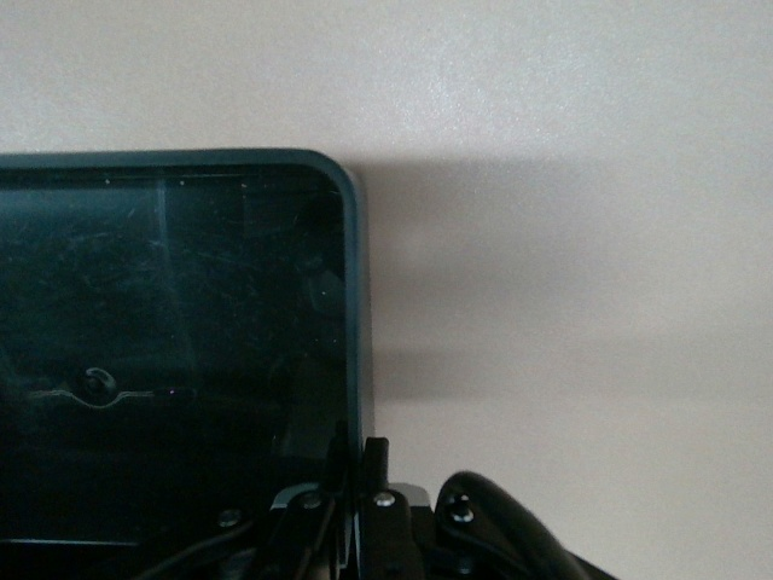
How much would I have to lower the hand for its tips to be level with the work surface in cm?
8.2 centimetres
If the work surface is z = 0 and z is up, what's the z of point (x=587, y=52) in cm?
0.0 centimetres
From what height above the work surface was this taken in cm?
21.9 centimetres
